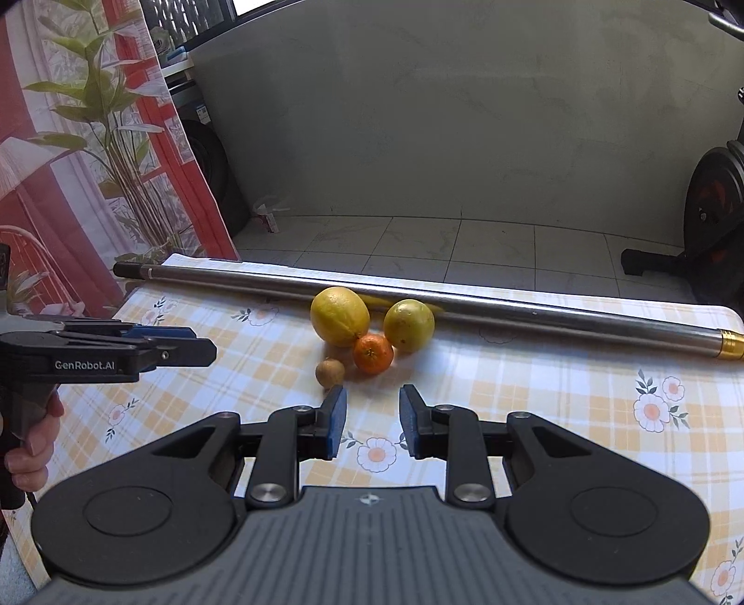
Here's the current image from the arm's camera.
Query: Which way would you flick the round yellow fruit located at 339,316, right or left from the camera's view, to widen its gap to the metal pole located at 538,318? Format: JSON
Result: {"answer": "left"}
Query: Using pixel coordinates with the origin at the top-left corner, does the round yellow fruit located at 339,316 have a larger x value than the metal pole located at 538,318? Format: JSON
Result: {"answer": "no"}
